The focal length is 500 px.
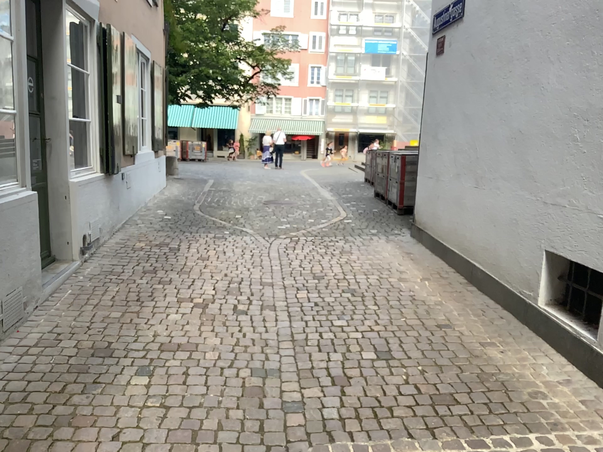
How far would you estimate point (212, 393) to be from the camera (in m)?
2.58

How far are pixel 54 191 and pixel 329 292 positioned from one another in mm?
2468

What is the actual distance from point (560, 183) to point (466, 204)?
4.69 ft

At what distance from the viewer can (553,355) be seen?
121 inches

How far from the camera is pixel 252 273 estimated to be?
4.66m

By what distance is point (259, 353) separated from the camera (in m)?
3.06

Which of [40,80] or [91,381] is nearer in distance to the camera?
[91,381]

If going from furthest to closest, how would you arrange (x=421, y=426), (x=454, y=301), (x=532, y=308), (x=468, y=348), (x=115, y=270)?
(x=115, y=270)
(x=454, y=301)
(x=532, y=308)
(x=468, y=348)
(x=421, y=426)

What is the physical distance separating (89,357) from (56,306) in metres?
0.92

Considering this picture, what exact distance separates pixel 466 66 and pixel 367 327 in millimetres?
2753

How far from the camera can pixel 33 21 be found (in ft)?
12.7

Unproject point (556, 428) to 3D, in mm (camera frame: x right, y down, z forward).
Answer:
(1213, 946, 2355)

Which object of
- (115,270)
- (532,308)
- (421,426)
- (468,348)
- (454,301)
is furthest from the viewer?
(115,270)

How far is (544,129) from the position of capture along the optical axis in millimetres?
3375

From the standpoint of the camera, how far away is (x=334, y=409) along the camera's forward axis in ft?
8.13

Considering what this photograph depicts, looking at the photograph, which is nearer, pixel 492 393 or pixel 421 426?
pixel 421 426

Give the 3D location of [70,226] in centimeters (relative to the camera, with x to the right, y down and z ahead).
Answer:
(-200, 0, 446)

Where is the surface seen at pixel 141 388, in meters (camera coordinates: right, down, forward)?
(-0.79, 0.83, 2.58)

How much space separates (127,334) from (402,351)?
174cm

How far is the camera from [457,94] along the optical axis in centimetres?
494

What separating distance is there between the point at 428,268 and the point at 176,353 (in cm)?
286

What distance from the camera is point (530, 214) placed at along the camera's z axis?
139 inches

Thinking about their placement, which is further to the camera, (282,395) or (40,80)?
(40,80)
